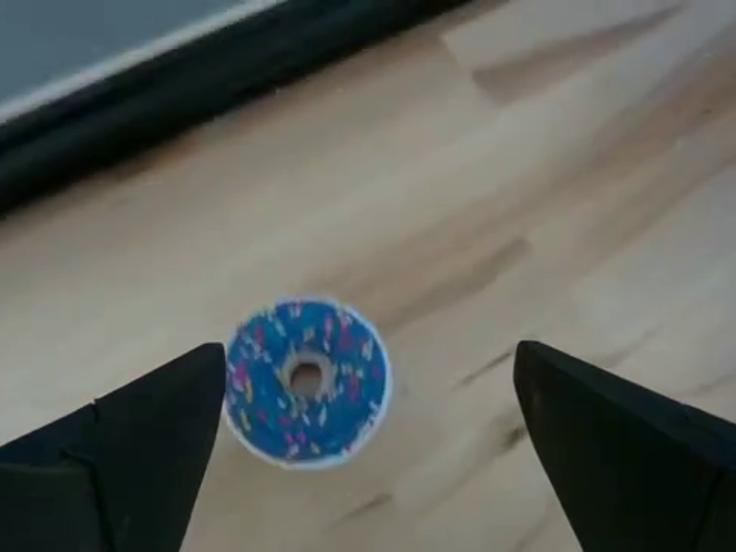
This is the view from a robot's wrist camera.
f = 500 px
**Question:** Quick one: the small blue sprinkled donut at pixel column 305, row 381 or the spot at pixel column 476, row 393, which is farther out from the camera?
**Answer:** the spot at pixel column 476, row 393

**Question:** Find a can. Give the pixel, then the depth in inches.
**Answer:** I'd need a view that shows the can, and this one doesn't.

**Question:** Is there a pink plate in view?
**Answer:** no

